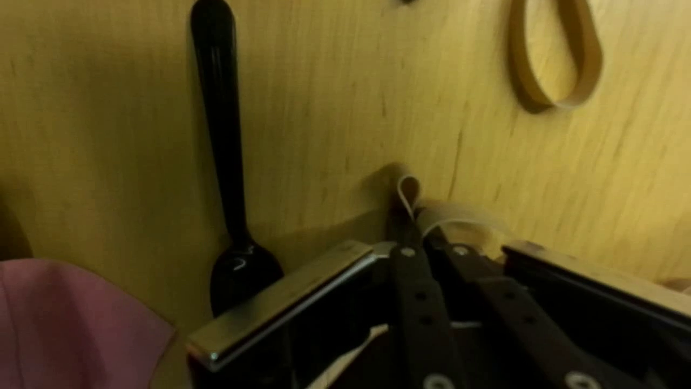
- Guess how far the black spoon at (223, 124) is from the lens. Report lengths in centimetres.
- 15.9 cm
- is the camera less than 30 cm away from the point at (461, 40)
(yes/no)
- Yes
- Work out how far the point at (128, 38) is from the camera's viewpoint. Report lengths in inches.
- 6.1 in
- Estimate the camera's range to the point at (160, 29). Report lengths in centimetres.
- 15.3 cm
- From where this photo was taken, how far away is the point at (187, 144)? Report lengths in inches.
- 6.6 in
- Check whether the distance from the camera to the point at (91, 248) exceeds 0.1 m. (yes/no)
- Yes
